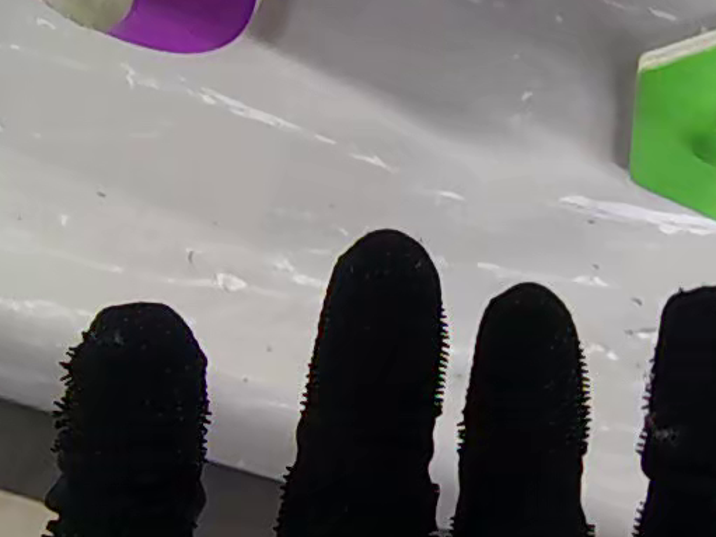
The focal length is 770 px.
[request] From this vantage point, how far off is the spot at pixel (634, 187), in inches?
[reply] 5.2 inches
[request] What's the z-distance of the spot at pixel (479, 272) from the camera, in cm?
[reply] 17.7 centimeters
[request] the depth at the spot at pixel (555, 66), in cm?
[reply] 11.3 centimeters
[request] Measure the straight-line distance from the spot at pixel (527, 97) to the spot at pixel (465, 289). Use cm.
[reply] 7.3 centimeters
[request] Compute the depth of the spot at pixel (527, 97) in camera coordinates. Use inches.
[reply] 4.7 inches
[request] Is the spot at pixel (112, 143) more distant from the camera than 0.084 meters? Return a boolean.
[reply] True
